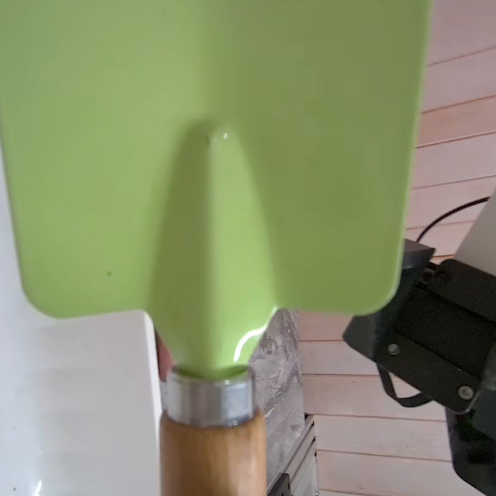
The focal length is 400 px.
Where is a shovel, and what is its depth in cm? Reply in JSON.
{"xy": [207, 62], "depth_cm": 5.7}
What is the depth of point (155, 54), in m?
0.06
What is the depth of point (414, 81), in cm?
6.0
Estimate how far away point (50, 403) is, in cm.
21.4
